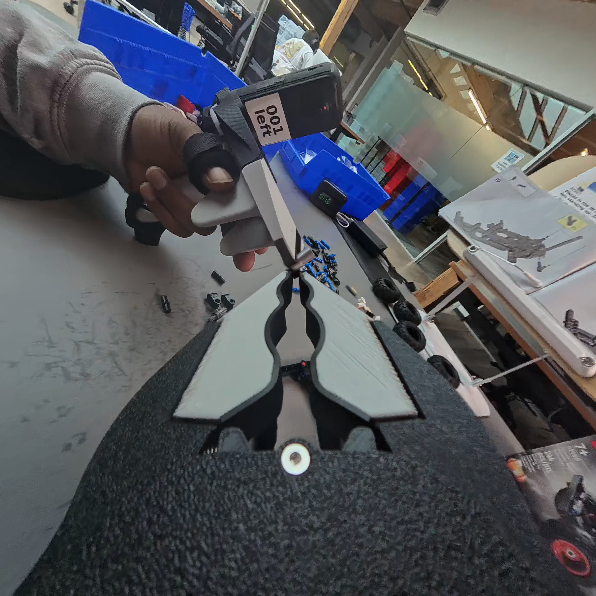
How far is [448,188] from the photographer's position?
392.1 cm

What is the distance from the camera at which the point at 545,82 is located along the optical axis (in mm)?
3013

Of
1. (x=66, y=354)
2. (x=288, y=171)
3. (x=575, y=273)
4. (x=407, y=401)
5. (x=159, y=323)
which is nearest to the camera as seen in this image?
(x=407, y=401)

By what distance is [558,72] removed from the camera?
9.625ft

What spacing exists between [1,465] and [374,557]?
6.56 inches

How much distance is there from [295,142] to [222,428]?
2.696ft

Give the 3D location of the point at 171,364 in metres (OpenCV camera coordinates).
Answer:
(-0.039, 0.021, 0.078)

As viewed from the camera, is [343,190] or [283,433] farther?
[343,190]

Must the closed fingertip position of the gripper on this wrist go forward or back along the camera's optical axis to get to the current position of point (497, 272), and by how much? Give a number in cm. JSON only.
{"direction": "forward", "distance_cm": 20.7}

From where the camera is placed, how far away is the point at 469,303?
5.211 ft

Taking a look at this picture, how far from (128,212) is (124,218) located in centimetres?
4.3

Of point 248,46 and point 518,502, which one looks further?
point 248,46

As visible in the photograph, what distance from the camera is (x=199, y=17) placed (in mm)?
2205

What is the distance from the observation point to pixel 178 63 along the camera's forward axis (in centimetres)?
42.1

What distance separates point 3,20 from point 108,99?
0.227 feet

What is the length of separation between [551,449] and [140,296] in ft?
1.668

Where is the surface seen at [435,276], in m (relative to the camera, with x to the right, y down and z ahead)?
(2.296, -0.360, 4.170)

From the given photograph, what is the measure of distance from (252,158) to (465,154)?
4894 mm

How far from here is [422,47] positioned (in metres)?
4.583

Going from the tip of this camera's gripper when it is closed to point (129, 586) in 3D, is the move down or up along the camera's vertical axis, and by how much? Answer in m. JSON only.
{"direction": "down", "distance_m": 0.057}

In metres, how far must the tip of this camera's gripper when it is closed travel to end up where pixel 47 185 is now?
0.224

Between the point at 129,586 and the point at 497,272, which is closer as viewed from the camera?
the point at 129,586

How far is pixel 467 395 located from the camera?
1.400 feet

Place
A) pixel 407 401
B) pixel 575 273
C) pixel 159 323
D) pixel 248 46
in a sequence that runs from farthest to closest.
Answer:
1. pixel 248 46
2. pixel 575 273
3. pixel 159 323
4. pixel 407 401

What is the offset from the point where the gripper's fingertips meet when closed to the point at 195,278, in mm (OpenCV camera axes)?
(-101, -4, 94)

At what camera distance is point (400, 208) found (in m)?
4.718

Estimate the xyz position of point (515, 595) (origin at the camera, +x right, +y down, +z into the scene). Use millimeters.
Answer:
(32, 44, 37)
